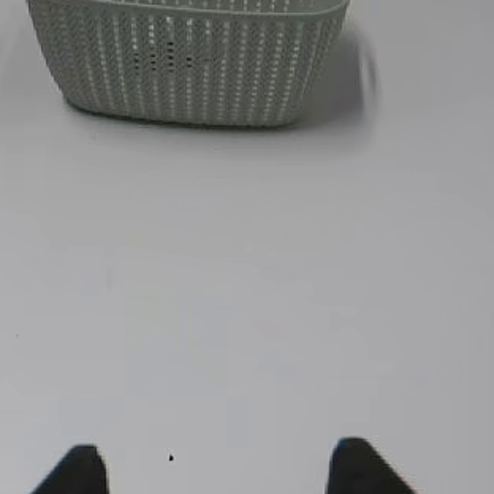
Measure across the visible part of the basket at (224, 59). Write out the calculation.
True size ≈ 17.1 cm
Opposite edges: (45, 59), (325, 59)
Size in the image = 325 − 45 = 280 px
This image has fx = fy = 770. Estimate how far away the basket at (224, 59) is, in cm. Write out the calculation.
Depth = focal length × true size / size in the image = 770 × 17.1 / 280 = 47.0 cm
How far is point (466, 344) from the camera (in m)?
0.412
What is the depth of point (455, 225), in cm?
46.4
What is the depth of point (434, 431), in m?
0.378
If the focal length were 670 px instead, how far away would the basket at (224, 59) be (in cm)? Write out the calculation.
Depth = focal length × true size / size in the image = 670 × 17.1 / 280 = 40.9 cm
